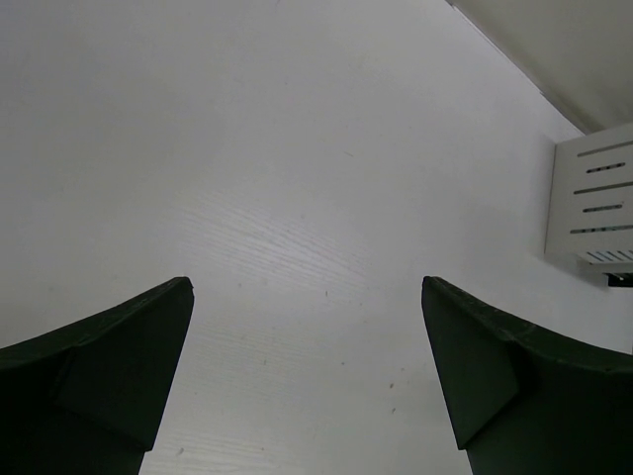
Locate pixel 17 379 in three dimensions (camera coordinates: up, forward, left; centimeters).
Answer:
(-2.3, 6.5, 5.1)

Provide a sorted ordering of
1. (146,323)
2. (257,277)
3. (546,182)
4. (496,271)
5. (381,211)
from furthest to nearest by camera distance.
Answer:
(546,182) → (496,271) → (381,211) → (257,277) → (146,323)

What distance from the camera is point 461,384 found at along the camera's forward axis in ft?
0.361

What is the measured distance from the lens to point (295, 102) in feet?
1.252

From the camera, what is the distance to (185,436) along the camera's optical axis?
0.310 meters

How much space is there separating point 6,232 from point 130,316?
228mm

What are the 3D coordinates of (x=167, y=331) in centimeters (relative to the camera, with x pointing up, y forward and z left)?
(-2.9, 12.8, 5.0)

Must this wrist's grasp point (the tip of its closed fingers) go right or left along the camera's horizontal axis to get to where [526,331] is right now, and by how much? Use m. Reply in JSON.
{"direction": "right", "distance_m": 0.054}

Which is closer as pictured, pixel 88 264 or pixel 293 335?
pixel 88 264

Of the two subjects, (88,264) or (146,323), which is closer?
(146,323)

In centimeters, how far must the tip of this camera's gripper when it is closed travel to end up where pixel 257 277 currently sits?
20.8

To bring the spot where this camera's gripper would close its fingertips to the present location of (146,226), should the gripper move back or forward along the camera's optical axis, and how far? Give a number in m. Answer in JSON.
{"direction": "forward", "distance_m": 0.156}

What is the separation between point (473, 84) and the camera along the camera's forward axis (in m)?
0.526

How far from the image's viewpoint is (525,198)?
57.2cm

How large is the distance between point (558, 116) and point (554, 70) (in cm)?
7.4

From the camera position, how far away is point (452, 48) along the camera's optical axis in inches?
20.04

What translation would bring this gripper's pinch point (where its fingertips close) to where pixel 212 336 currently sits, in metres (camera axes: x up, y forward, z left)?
(-0.063, 0.177, 0.085)

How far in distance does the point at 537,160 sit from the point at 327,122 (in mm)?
383

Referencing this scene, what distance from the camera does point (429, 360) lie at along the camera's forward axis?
0.452m

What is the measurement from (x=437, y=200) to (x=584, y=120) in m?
0.422

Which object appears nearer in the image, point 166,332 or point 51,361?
point 51,361

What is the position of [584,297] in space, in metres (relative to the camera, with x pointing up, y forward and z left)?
(-0.091, 0.640, -0.442)

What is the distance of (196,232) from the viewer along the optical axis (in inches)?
12.82

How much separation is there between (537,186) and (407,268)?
0.299 meters

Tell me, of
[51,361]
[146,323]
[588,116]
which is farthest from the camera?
[588,116]

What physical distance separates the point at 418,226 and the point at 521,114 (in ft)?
0.941

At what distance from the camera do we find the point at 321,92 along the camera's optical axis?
1.309 feet
